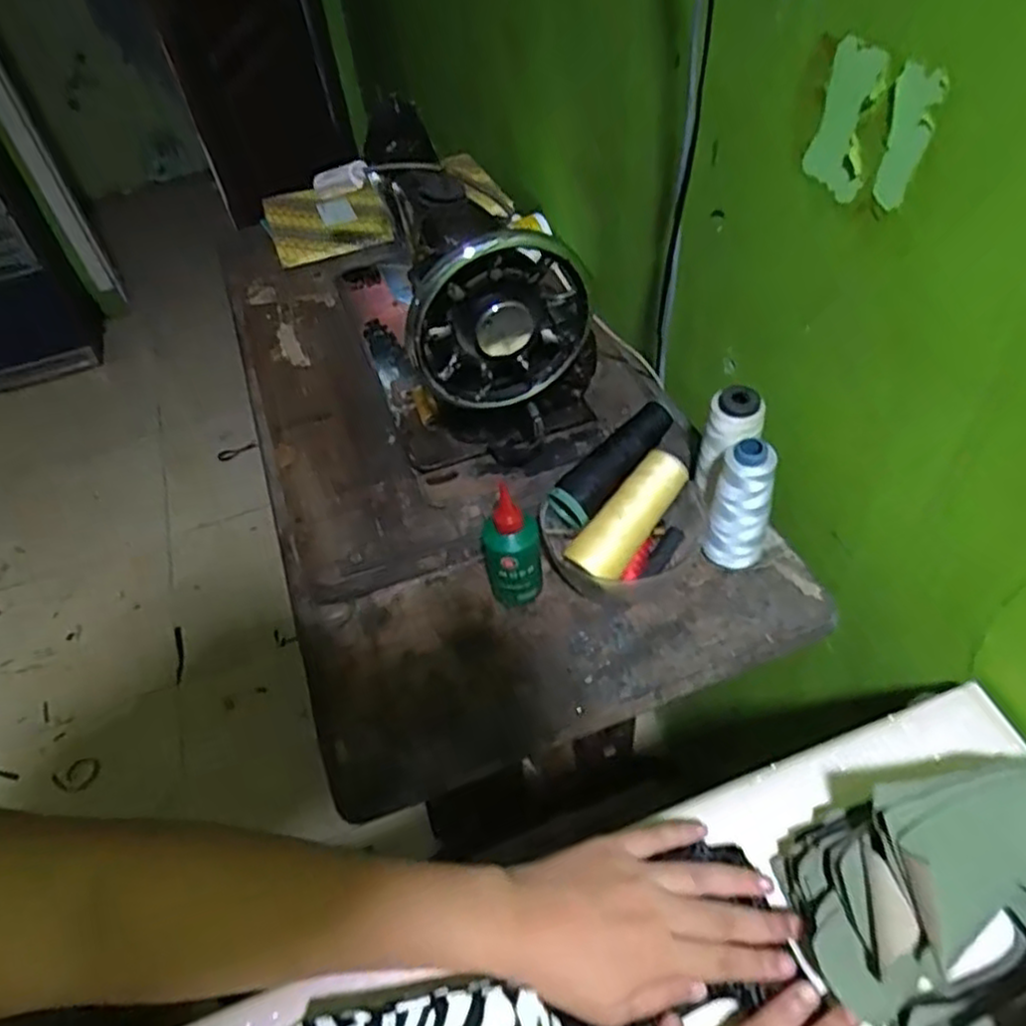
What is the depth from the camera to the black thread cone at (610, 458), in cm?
56.7
